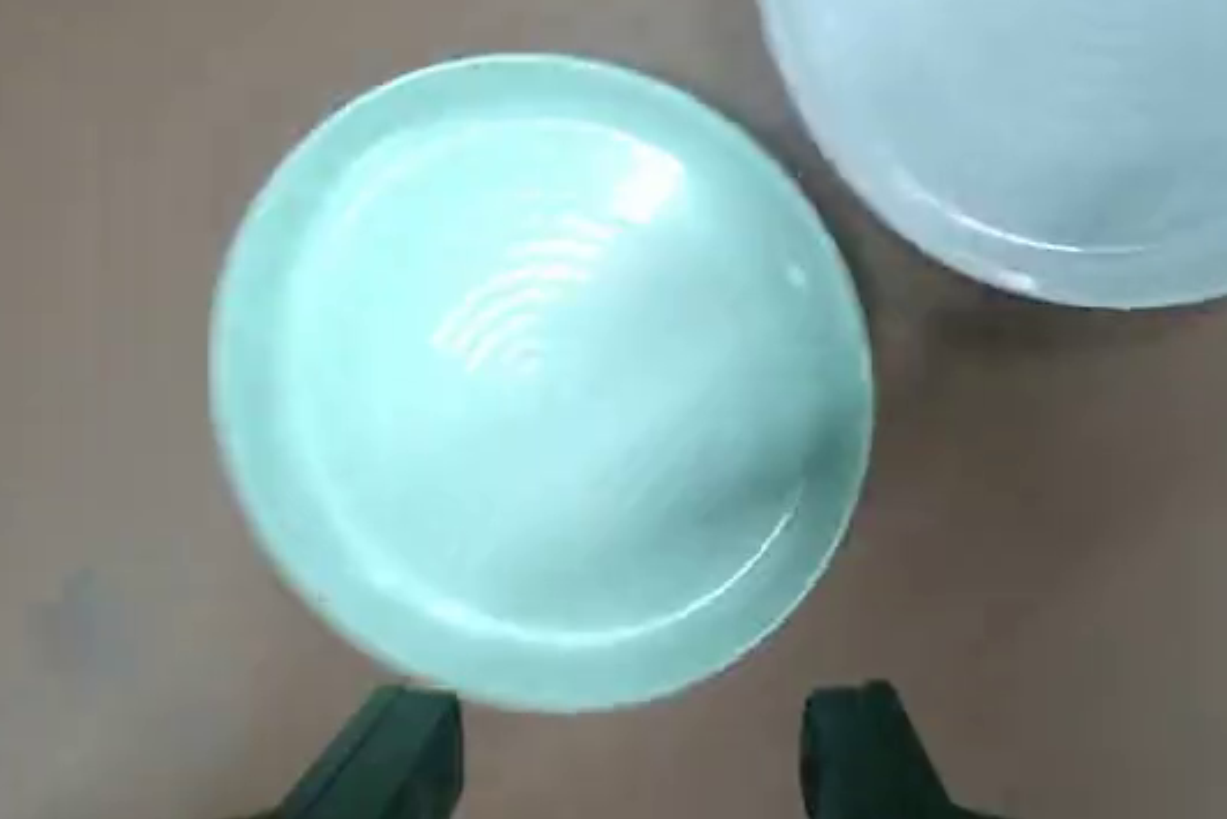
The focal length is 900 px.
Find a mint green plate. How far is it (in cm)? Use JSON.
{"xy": [540, 365], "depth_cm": 26.2}
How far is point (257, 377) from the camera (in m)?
0.260
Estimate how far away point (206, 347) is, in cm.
27.3
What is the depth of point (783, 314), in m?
0.249
